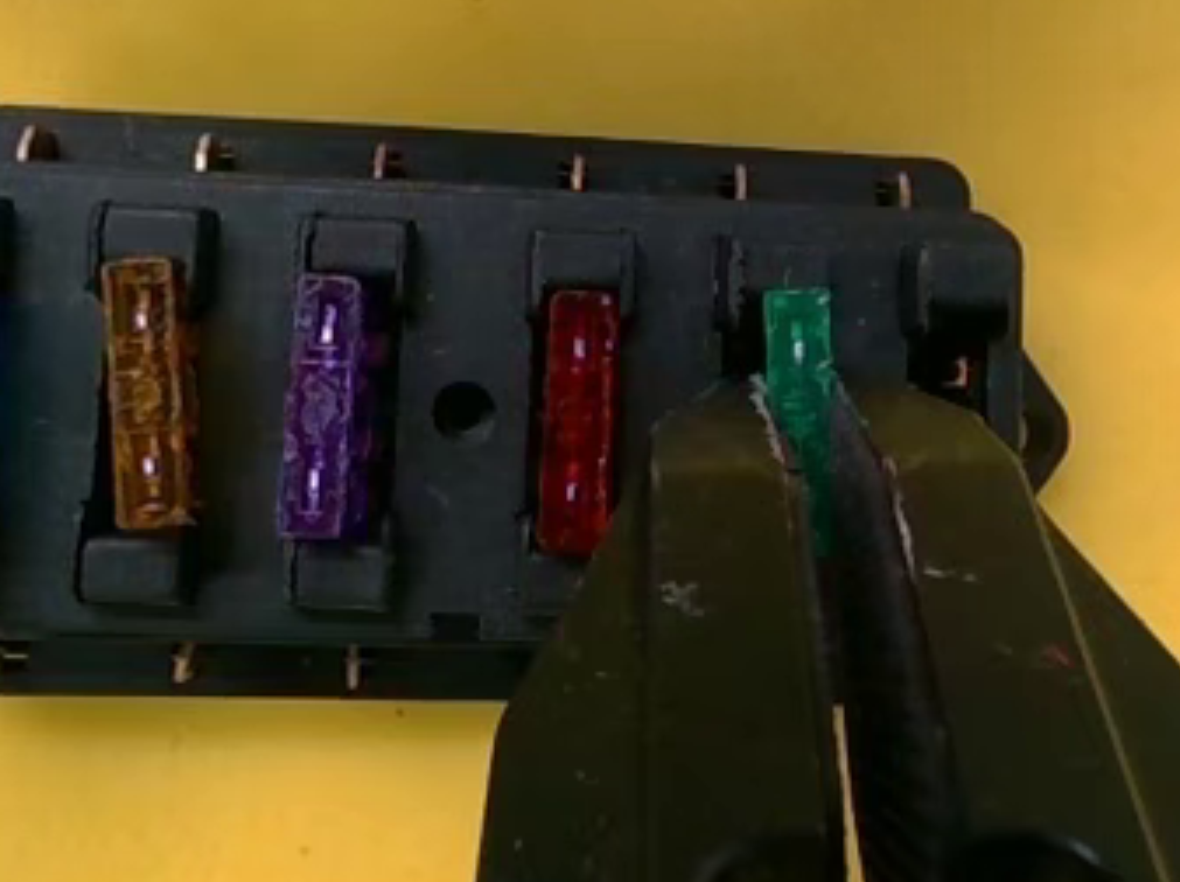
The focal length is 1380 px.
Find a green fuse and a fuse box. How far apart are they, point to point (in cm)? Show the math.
Green fuse: at (796, 313), depth ≈ 10.8 cm
Fuse box: at (204, 407), depth ≈ 10.8 cm
Offset in the image plane ≈ 4.7 cm
Depth offset = 10.8 − 10.8 = 0.0 cm
Distance = √(offset in the image plane² + depth offset²) = √(4.7² + 0.0²) = 4.7 cm
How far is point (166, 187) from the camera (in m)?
0.109
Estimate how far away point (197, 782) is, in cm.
12.8
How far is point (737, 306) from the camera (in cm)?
11.0
